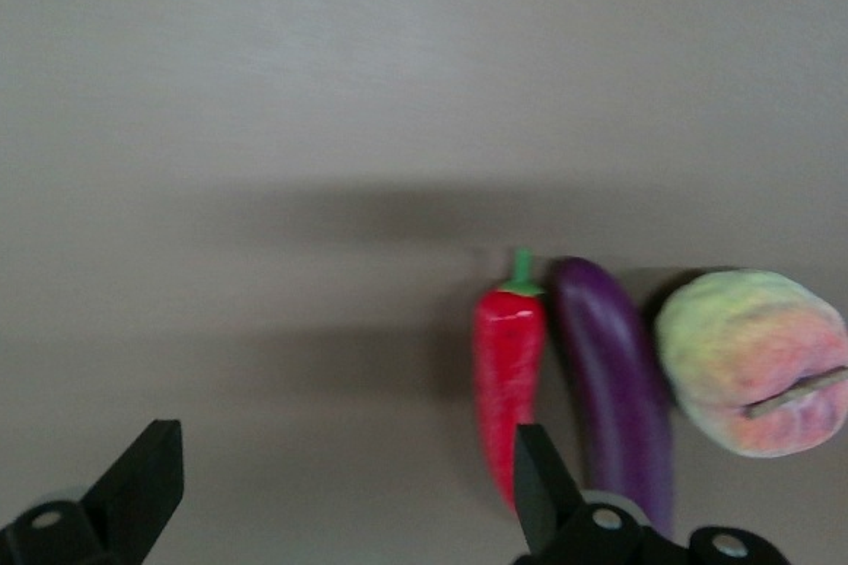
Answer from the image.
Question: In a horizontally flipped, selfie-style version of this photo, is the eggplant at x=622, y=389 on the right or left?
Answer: left

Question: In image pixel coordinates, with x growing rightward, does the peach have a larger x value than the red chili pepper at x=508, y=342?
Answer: yes

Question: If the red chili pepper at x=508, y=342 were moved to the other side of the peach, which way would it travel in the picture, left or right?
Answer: right

